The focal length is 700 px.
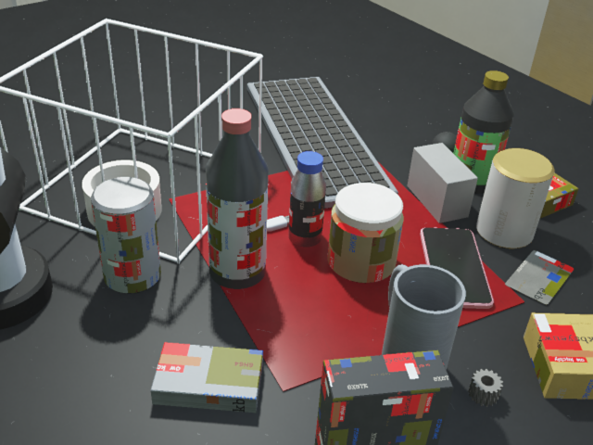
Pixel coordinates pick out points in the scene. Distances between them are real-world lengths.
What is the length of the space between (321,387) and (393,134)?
646 mm

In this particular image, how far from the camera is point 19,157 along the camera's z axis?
102.1 cm

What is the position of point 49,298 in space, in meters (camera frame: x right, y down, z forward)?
(-0.277, 0.085, 0.790)

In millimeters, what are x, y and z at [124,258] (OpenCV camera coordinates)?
(-188, 39, 769)

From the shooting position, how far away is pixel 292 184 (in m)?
0.846

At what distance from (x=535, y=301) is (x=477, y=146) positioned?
236 mm

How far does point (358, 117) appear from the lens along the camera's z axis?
116.0 centimetres

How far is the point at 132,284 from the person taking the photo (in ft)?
2.605

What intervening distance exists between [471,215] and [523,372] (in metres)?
0.273

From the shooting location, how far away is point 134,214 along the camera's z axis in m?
0.740

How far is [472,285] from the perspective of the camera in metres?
0.831

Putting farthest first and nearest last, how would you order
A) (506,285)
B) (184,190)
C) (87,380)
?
(184,190), (506,285), (87,380)

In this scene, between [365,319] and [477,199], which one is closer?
[365,319]

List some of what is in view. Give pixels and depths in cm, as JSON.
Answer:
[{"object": "USB stick", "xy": [277, 222], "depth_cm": 90.6}, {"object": "jar", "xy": [365, 233], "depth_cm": 78.8}, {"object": "bottle", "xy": [236, 205], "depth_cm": 74.5}]

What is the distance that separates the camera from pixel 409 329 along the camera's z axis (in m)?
0.662

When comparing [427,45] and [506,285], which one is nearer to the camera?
[506,285]

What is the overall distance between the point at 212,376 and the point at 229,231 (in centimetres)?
16.2

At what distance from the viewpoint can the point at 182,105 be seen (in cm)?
116.5
